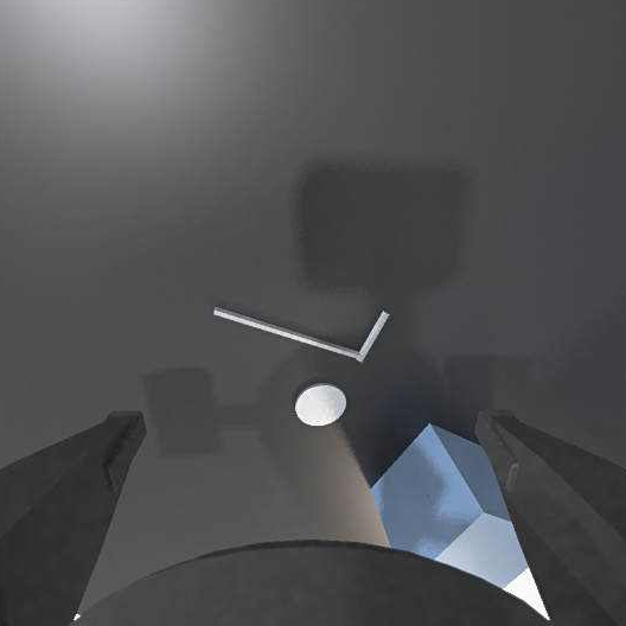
The vector from the hex key @ (307, 338) to the coin @ (320, 404) has a length of 4 cm.
The photo places the coin @ (320, 404) at a depth of 18 cm.
Between point (570, 311) and point (293, 100), the more distant from the lens is point (570, 311).
The estimated depth of the cube @ (449, 508) from the camera is 17 cm.
